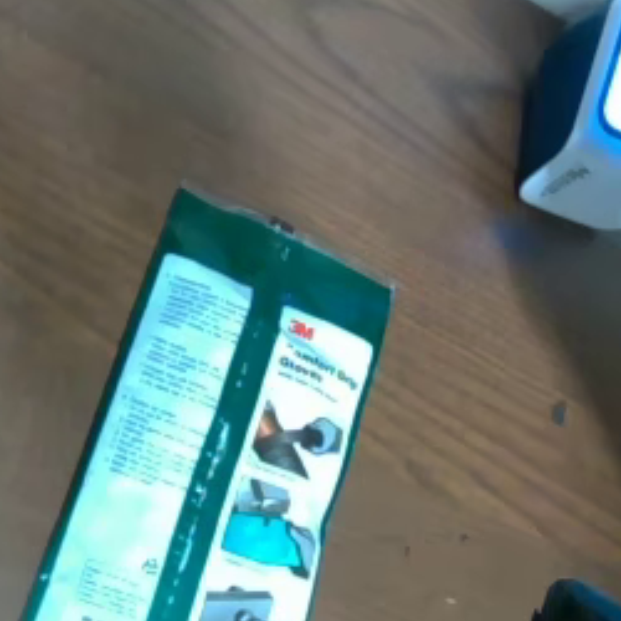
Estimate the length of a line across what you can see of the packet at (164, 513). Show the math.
Real size ~ 13.1 cm
Opposite edges: (75, 483), (320, 565)
Size in pixels = sqrt((320 - 75)**2 + (565 - 483)**2) = 258 px
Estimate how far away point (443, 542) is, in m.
0.449
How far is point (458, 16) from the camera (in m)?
0.534
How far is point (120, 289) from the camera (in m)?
0.419
